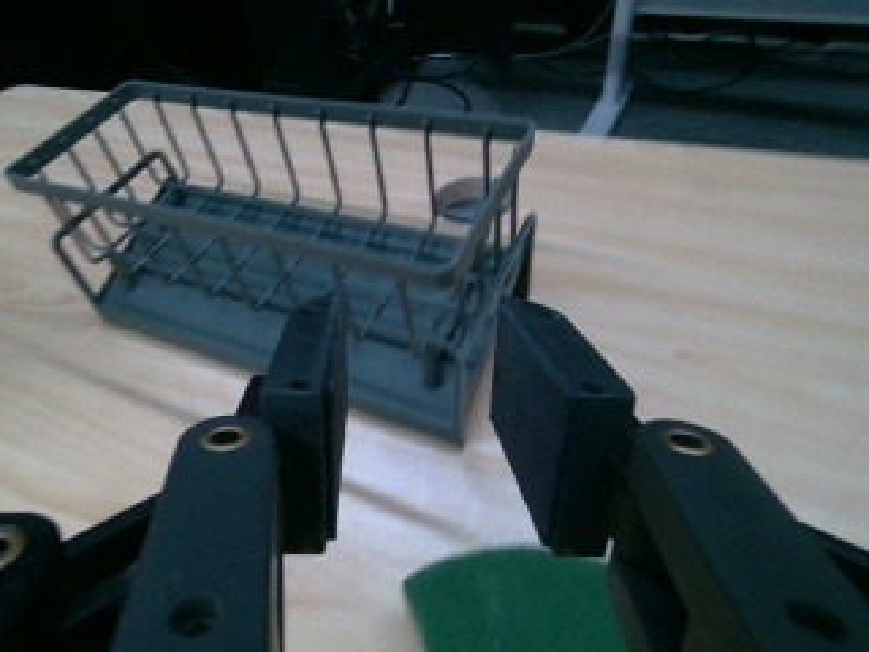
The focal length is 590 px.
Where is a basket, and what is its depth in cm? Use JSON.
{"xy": [245, 202], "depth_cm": 33.4}
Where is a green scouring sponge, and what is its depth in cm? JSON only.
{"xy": [509, 599], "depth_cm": 18.7}
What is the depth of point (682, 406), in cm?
25.1
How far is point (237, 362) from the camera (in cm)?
30.3
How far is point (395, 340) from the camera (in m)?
0.272
